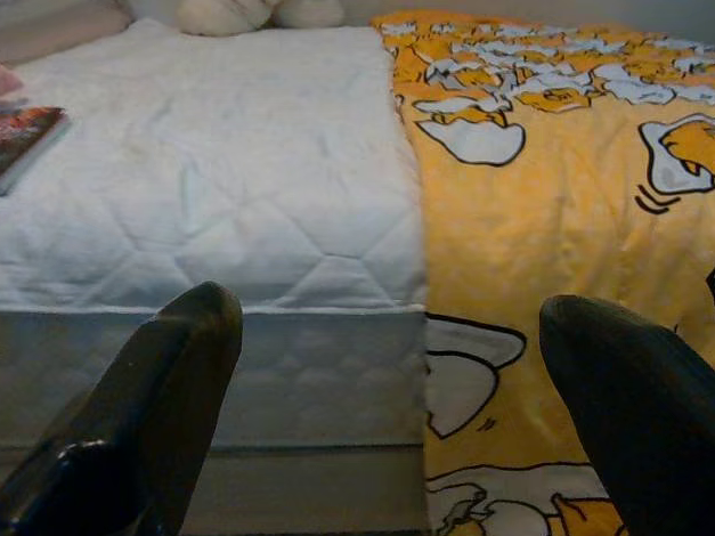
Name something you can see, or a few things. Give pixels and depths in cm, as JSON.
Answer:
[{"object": "yellow cartoon-print blanket", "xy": [561, 201], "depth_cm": 45.5}]

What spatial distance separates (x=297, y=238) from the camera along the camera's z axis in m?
0.452

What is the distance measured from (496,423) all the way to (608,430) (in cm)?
46.8

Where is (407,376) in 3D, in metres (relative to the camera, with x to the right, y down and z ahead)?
(0.053, 0.116, 0.492)

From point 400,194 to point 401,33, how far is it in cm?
88.3

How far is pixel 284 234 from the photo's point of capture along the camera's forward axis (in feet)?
1.489

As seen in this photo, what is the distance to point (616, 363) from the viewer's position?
75mm

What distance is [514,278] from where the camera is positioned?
1.442 ft

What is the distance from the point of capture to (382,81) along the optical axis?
800 mm

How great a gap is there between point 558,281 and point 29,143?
601mm

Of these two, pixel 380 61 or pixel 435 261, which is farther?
pixel 380 61

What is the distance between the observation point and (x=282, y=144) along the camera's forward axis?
1.868 ft

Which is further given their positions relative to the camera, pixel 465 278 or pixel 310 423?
pixel 310 423

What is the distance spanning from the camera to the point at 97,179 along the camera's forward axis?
49.5cm

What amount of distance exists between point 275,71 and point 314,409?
0.654 m

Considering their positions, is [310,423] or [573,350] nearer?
[573,350]

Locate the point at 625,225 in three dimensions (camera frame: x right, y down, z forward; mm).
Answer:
(256, -41, 443)

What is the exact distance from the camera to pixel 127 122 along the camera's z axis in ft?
2.068
